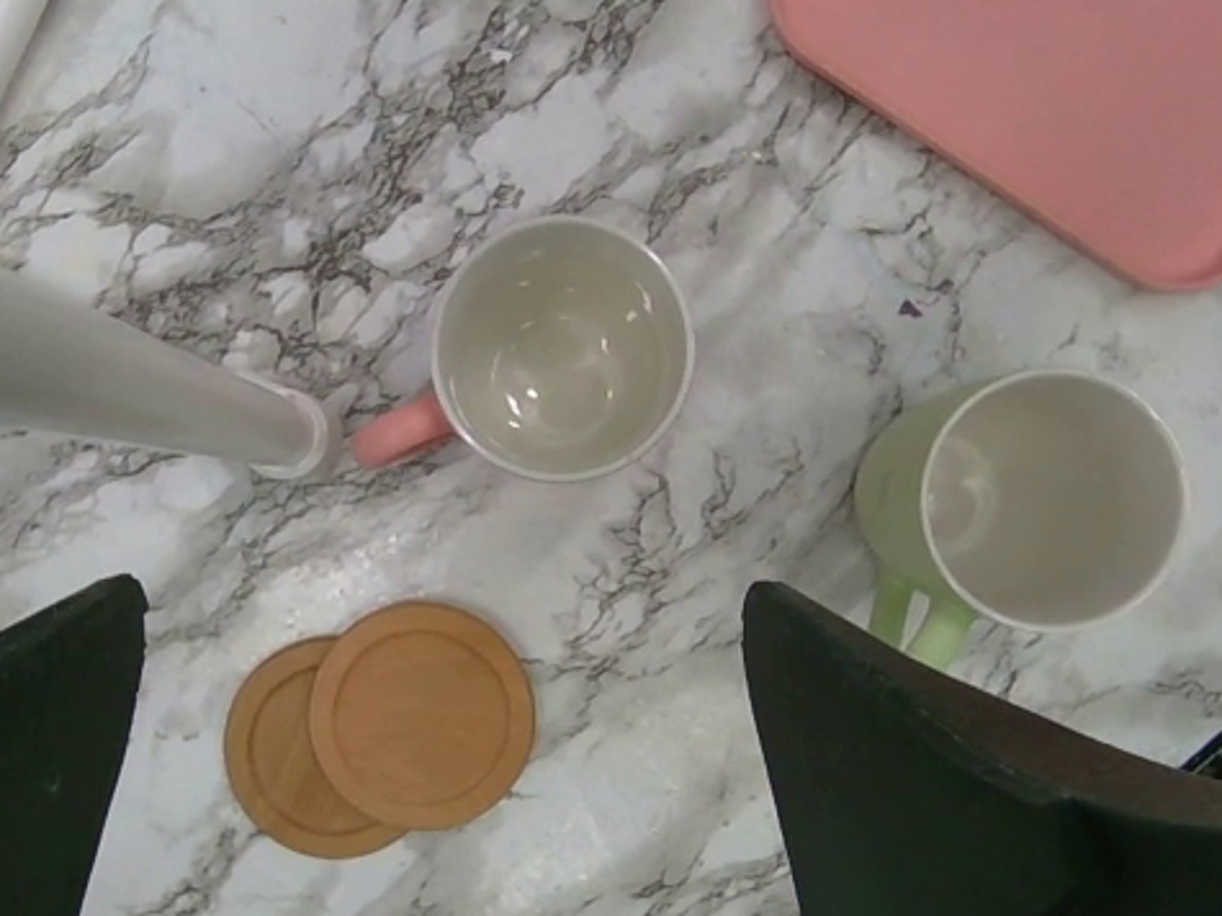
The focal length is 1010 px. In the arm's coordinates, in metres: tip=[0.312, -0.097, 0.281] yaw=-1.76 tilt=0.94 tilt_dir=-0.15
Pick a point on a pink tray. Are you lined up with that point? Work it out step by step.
Pink tray: pixel (1086, 39)
Going straight down, the gripper lands at: (507, 566)
Gap right in the picture: about 0.235 m
Gap up in the picture: about 0.212 m
Picture right, in the arm's axes = (cos(yaw), sin(yaw)) = (cos(-1.76), sin(-1.76)) = (-0.188, -0.982)
Picture up, in the arm's axes = (-sin(yaw), cos(yaw)) = (0.982, -0.188)
Move = gap right * picture right + gap up * picture up = 0.235 * (-0.188, -0.982) + 0.212 * (0.982, -0.188) = (0.164, -0.271) m
Goal = tip + move = (0.312, -0.097) + (0.164, -0.271) = (0.476, -0.368) m
Length of the move = sqrt(0.164^2 + (-0.271)^2) = 0.317 m
Lined up (within 0.02 m)? 0.317 >= 0.02, so no
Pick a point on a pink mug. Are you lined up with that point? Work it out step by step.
Pink mug: pixel (562, 330)
Going straight down, the gripper lands at: (507, 566)
Gap right in the picture: about 0.023 m
Gap up in the picture: about 0.093 m
Picture right, in the arm's axes = (cos(yaw), sin(yaw)) = (cos(-1.76), sin(-1.76)) = (-0.188, -0.982)
Picture up, in the arm's axes = (-sin(yaw), cos(yaw)) = (0.982, -0.188)
Move = gap right * picture right + gap up * picture up = 0.023 * (-0.188, -0.982) + 0.093 * (0.982, -0.188) = (0.087, -0.040) m
Goal = tip + move = (0.312, -0.097) + (0.087, -0.040) = (0.399, -0.137) m
Length of the move = sqrt(0.087^2 + (-0.040)^2) = 0.096 m
Lined up (within 0.02 m)? 0.096 >= 0.02, so no
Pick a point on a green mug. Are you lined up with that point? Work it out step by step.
Green mug: pixel (1025, 497)
Going straight down, the gripper lands at: (507, 566)
Gap right in the picture: about 0.197 m
Gap up in the picture: about 0.026 m
Picture right, in the arm's axes = (cos(yaw), sin(yaw)) = (cos(-1.76), sin(-1.76)) = (-0.188, -0.982)
Picture up, in the arm's axes = (-sin(yaw), cos(yaw)) = (0.982, -0.188)
Move = gap right * picture right + gap up * picture up = 0.197 * (-0.188, -0.982) + 0.026 * (0.982, -0.188) = (-0.012, -0.198) m
Goal = tip + move = (0.312, -0.097) + (-0.012, -0.198) = (0.300, -0.295) m
Length of the move = sqrt((-0.012)^2 + (-0.198)^2) = 0.198 m
Lined up (within 0.02 m)? 0.198 >= 0.02, so no
